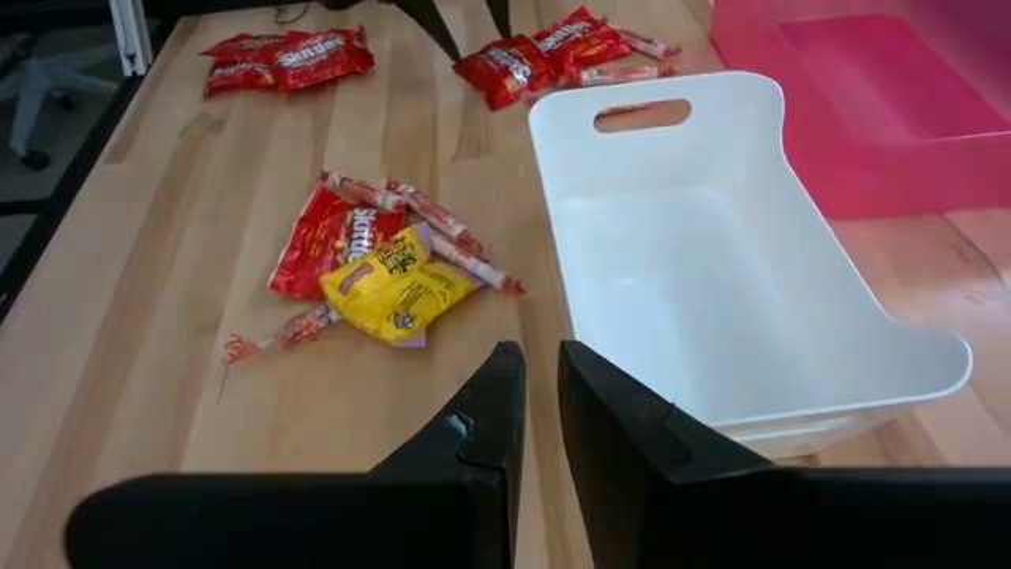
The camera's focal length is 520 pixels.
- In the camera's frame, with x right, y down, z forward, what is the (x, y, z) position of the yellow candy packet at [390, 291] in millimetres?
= (-61, 5, 281)
